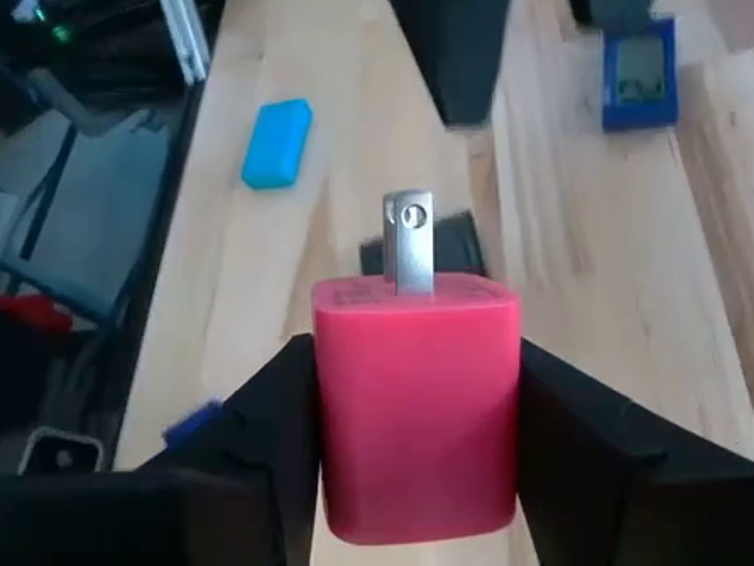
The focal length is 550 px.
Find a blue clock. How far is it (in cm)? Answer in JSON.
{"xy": [639, 107], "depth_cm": 26.8}
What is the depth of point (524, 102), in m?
0.314
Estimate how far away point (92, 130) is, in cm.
130.6
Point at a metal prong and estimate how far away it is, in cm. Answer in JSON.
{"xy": [408, 205], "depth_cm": 9.1}
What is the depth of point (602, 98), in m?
0.279
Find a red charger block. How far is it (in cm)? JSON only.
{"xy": [418, 353], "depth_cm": 8.2}
